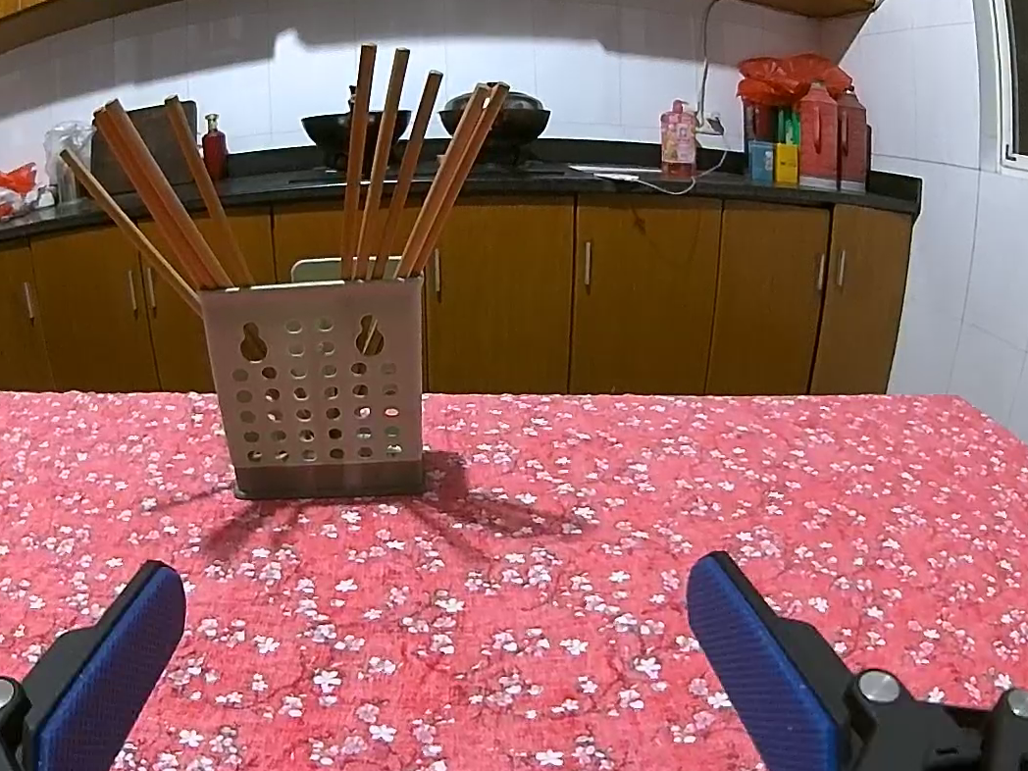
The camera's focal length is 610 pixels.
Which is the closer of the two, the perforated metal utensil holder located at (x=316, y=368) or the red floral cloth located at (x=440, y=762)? The red floral cloth is nearer.
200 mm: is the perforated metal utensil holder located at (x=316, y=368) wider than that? no
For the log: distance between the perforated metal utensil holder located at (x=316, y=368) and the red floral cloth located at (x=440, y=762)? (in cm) Close to 23.4 cm.
